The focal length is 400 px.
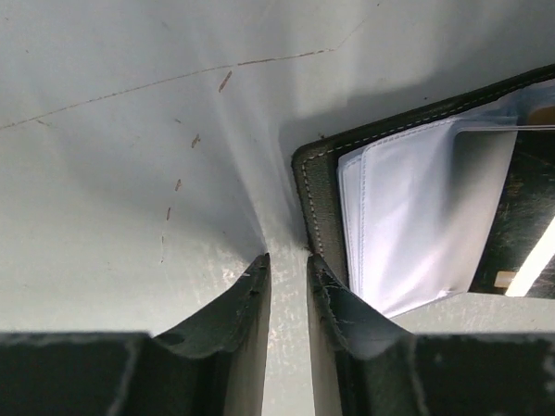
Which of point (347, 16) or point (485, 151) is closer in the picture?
point (347, 16)

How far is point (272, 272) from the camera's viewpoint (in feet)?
0.51

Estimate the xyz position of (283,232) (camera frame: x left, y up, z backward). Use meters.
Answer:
(-0.002, -0.009, -0.145)

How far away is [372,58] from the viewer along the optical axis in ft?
0.38

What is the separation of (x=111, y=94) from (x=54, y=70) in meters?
0.01

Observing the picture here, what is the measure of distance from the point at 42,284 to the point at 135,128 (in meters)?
0.07

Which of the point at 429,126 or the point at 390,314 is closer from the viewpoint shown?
the point at 429,126

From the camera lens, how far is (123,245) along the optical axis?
0.431 feet

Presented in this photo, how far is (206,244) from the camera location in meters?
0.14

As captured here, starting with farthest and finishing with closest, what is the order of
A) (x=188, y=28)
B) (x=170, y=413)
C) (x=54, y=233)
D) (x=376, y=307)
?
(x=376, y=307)
(x=54, y=233)
(x=188, y=28)
(x=170, y=413)

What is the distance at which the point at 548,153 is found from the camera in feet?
0.42

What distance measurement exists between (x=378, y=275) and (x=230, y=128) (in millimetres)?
88

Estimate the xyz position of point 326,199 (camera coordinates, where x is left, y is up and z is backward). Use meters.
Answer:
(-0.017, 0.003, -0.138)

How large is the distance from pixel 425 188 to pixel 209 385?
11.3cm

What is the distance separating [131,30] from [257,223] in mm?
71

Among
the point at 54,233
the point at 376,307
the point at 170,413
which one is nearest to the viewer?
the point at 170,413

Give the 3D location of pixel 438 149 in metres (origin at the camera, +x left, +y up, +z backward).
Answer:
(-0.054, 0.020, -0.132)

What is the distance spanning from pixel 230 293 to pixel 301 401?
0.500 ft

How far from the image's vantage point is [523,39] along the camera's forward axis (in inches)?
4.81

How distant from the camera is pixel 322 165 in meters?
0.13

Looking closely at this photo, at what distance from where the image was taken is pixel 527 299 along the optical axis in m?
0.22

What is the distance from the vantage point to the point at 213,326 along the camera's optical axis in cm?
8.1

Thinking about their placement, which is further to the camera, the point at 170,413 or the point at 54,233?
the point at 54,233
